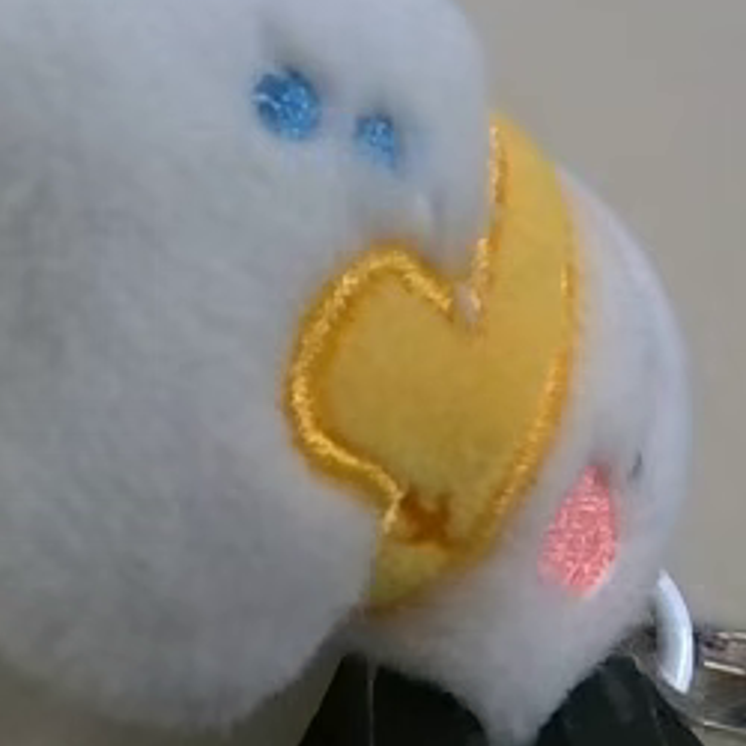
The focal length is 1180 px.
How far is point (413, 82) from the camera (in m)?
0.070
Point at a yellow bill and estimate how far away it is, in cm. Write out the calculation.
Pixel: (446, 389)
Edge pixels: (347, 268), (538, 462)
Size in the image = sqrt((538 - 347)^2 + (462 - 268)^2) = 272 px
Actual size ≈ 1.7 cm
Distance from the camera = focal length * actual size / size in the image = 1180 * 1.7 / 272 = 7.4 cm
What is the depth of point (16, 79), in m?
0.061
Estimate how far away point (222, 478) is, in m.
0.063
